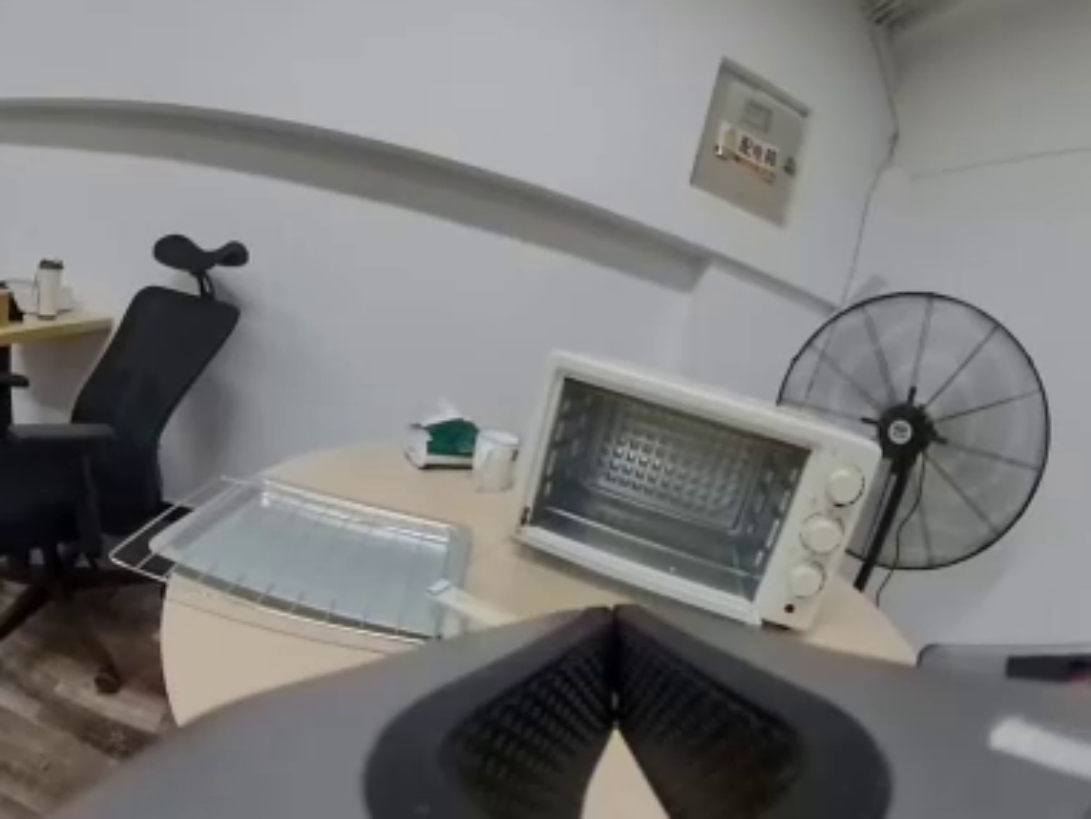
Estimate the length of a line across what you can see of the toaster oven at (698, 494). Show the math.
Physical span: about 40.8 cm
Endpoints: (527, 439), (848, 543)
Span in pixels = sqrt((848 - 527)^2 + (543 - 439)^2) = 337 px
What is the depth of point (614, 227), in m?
1.463
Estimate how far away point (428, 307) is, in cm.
134.5
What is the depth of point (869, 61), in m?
1.475
